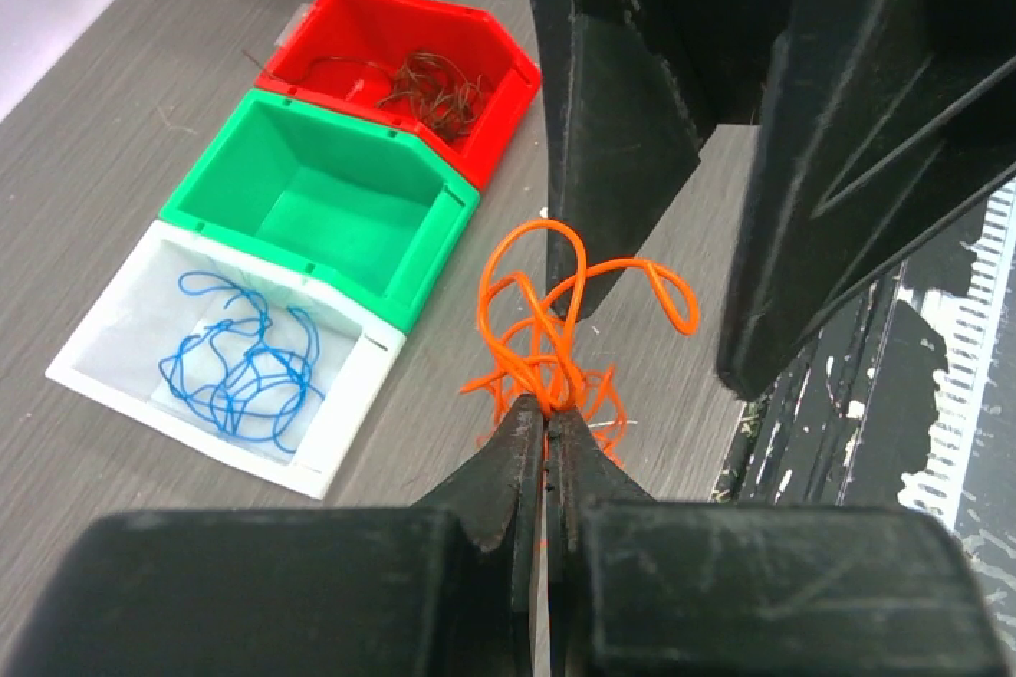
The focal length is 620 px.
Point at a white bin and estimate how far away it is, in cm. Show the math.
Location: (142, 316)
Endpoints: (104, 291), (364, 417)
Size in pixels = √((364 − 104)² + (417 − 291)²) = 289 px
True size ≈ 18.7 cm
Distance = focal length × true size ÷ size in pixels = 620 × 18.7 ÷ 289 = 40.1 cm
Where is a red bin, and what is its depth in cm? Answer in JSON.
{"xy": [371, 26], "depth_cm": 50.8}
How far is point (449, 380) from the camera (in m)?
0.44
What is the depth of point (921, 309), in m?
0.43
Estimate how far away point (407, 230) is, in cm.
48.7
